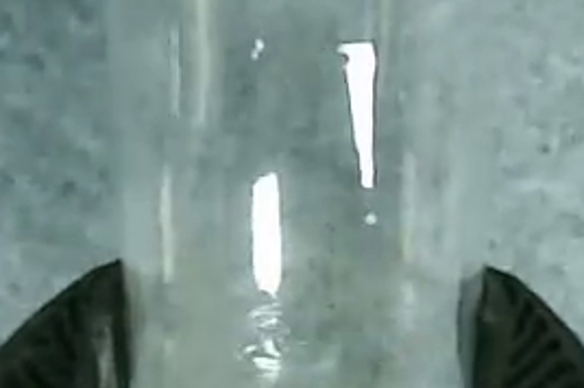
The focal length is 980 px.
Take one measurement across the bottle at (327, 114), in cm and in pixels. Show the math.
Actual span ≈ 4.7 cm
Edge pixels: (119, 127), (475, 105)
Span in the image = √((475 − 119)² + (127 − 105)²) = 357 px
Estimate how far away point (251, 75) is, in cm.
11.9
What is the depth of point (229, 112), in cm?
12.1
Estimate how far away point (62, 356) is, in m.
0.104
